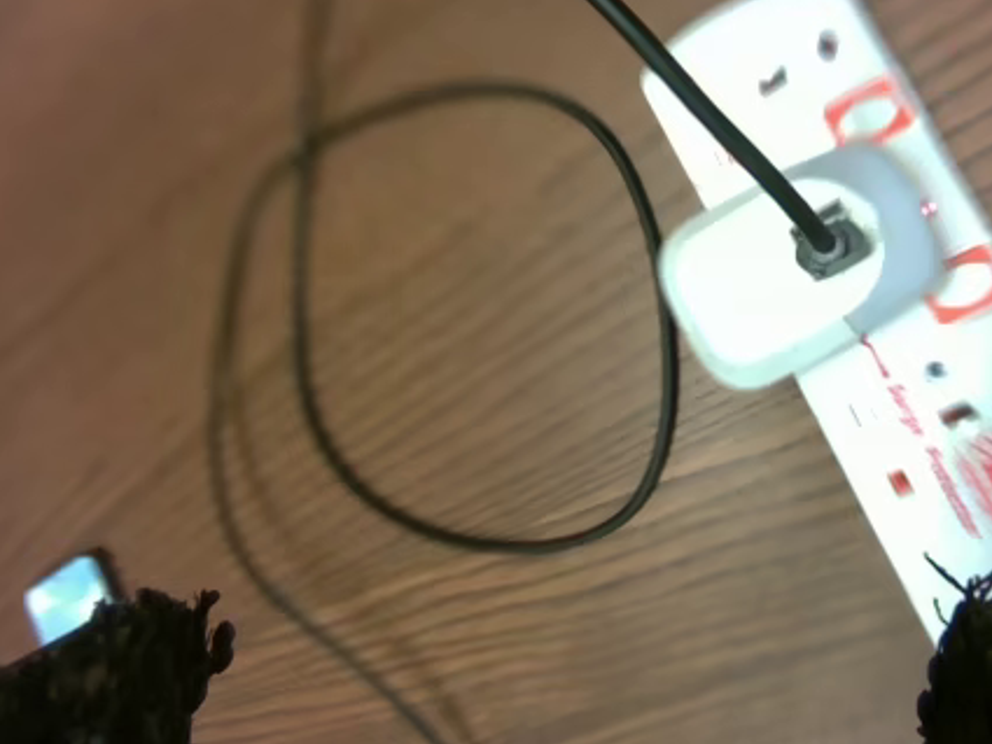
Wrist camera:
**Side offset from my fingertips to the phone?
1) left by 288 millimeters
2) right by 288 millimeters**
1

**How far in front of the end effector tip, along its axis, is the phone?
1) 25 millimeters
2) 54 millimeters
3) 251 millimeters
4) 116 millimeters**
3

